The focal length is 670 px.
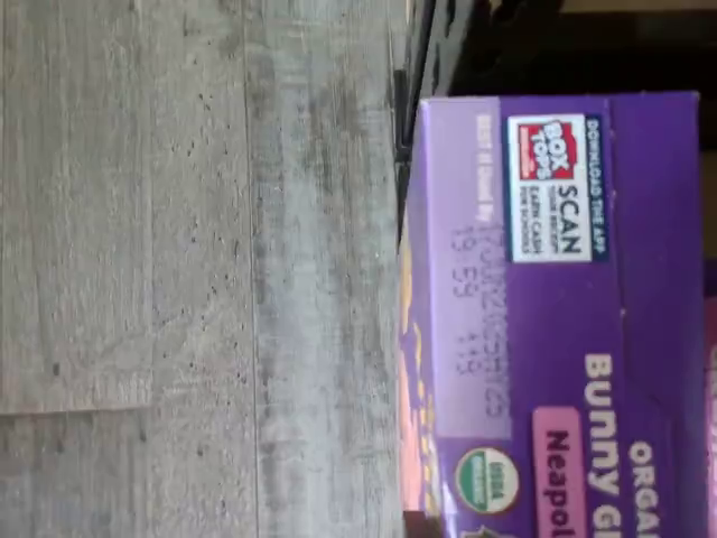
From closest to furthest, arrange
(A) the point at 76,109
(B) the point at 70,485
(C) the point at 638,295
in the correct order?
(C) the point at 638,295, (B) the point at 70,485, (A) the point at 76,109

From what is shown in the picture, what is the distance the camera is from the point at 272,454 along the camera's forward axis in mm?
377

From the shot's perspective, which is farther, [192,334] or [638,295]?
[192,334]

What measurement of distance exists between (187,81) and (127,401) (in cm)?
18.9

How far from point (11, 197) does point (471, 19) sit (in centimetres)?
34.6

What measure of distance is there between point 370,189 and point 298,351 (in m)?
0.103

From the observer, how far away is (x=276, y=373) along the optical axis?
382mm

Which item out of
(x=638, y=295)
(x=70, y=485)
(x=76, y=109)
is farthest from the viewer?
(x=76, y=109)

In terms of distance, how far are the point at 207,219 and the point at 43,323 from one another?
4.28 inches

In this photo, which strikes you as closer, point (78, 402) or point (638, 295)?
point (638, 295)

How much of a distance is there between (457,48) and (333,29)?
282 mm

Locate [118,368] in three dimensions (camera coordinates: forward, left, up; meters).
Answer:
(0.381, 0.140, -0.049)

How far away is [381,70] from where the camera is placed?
0.406 metres

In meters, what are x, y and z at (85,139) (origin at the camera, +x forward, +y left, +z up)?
(0.397, 0.165, 0.083)

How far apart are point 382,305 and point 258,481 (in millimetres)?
119

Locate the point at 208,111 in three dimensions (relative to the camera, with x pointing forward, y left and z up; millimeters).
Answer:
(400, 94, 100)

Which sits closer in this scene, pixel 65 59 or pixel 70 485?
pixel 70 485

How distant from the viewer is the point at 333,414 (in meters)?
0.380

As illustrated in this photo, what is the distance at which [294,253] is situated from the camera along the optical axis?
391 mm

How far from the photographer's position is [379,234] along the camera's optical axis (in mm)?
393

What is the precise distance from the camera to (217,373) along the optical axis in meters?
0.382

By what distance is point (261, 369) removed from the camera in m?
0.382

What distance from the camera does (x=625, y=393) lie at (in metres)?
0.108
